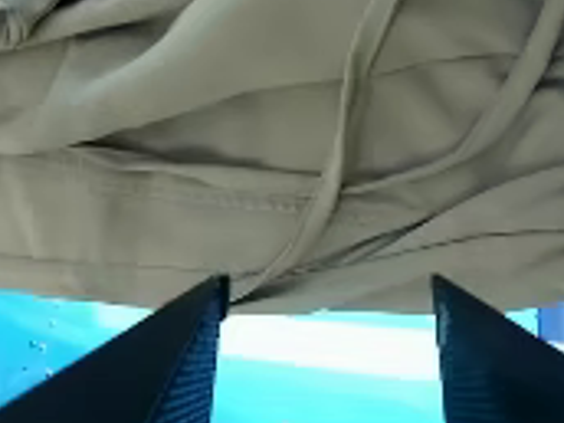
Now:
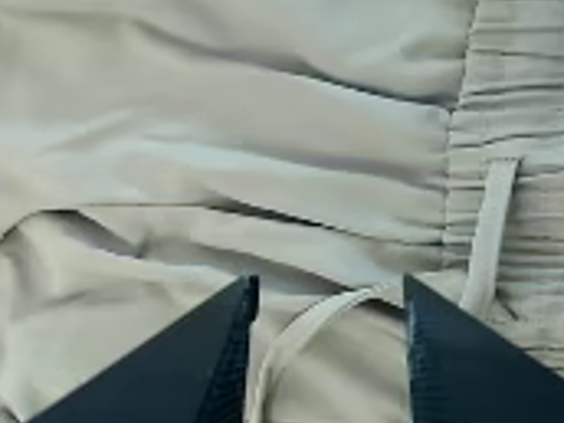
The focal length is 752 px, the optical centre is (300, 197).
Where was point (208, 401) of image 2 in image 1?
on the gripper
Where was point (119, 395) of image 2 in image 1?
on the gripper
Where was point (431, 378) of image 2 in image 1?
on the gripper
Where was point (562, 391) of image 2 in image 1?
on the gripper
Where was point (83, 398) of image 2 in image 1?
on the gripper
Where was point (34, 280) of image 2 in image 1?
hidden
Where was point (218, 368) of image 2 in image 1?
on the gripper
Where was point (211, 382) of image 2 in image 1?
on the gripper
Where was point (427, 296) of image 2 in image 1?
on the gripper
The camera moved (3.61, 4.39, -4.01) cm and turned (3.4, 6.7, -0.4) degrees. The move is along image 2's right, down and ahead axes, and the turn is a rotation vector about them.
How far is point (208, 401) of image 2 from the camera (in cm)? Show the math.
In image 1: it moves with the camera, so can't triangulate
Depth by eye ~ 12.4 cm
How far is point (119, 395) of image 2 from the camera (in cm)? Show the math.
In image 1: it moves with the camera, so can't triangulate
Depth by eye ~ 11.0 cm
